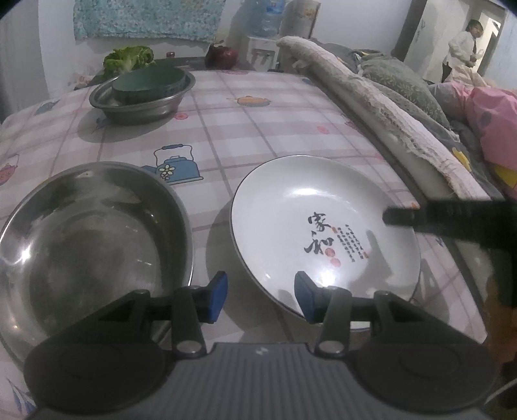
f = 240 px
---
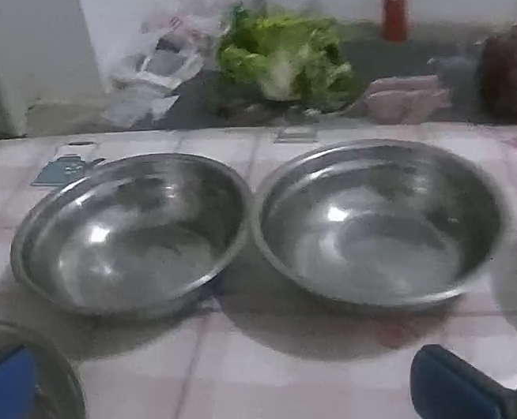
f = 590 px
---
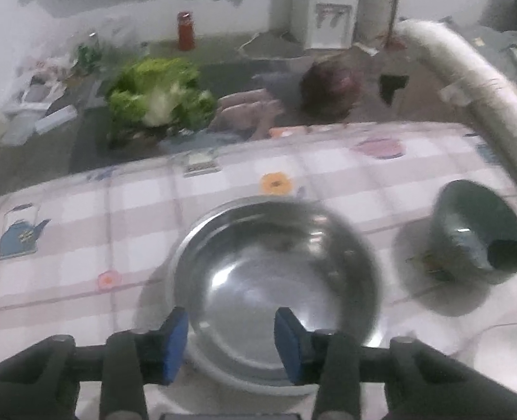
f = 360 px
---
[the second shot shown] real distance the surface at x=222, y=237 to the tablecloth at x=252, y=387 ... 115 mm
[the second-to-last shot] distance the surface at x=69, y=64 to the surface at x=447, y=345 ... 1669 mm
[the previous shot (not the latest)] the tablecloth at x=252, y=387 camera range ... 326 mm
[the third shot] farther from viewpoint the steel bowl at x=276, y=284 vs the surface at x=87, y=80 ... the surface at x=87, y=80
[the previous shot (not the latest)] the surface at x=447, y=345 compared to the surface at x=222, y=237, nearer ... the surface at x=447, y=345
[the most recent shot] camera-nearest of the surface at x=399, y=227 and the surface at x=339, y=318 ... the surface at x=339, y=318
